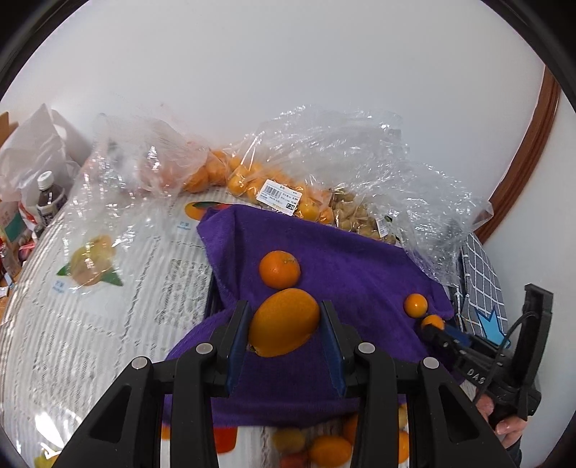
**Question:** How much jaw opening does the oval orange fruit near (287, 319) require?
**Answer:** Close to 1.6 in.

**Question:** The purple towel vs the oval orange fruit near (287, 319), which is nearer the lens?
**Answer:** It looks like the oval orange fruit is nearer.

